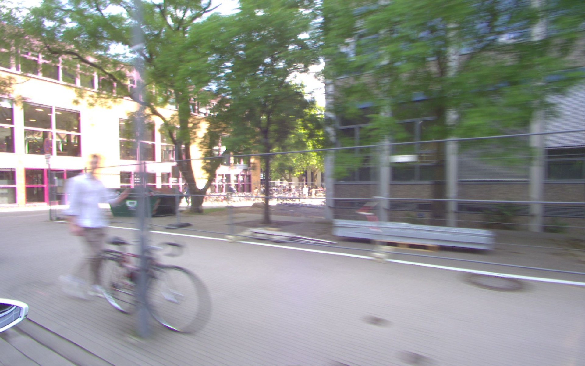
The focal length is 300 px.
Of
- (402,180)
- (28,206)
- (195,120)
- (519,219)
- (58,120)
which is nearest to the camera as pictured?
(195,120)

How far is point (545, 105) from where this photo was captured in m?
5.30

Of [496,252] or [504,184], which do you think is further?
[504,184]

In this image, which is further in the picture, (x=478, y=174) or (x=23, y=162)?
(x=23, y=162)

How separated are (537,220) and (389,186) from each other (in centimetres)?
532

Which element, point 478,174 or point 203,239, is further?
point 478,174

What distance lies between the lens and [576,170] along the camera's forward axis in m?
10.3

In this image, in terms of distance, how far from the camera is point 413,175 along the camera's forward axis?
1304 cm

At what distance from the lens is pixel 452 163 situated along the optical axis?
1162cm

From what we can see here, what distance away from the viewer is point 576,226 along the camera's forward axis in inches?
402

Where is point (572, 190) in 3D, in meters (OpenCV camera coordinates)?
(9.60, 0.07, 10.25)

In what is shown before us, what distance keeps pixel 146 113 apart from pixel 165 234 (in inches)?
239

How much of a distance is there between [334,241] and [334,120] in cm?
359

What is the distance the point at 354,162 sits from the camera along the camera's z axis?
6.69 m

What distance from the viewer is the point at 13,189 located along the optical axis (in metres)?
21.1

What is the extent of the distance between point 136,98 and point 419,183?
1213cm

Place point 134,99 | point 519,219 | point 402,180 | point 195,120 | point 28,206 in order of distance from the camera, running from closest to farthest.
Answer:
point 134,99
point 195,120
point 519,219
point 402,180
point 28,206

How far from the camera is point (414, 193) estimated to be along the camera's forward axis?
12.9 metres

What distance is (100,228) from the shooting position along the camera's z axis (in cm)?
404

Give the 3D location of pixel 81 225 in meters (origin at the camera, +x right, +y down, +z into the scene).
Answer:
(-2.69, 0.45, 3.81)

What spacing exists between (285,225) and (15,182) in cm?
2241

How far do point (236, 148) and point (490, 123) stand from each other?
528 centimetres

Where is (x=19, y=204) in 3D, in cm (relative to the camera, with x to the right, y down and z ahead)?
(-1934, 111, 2115)
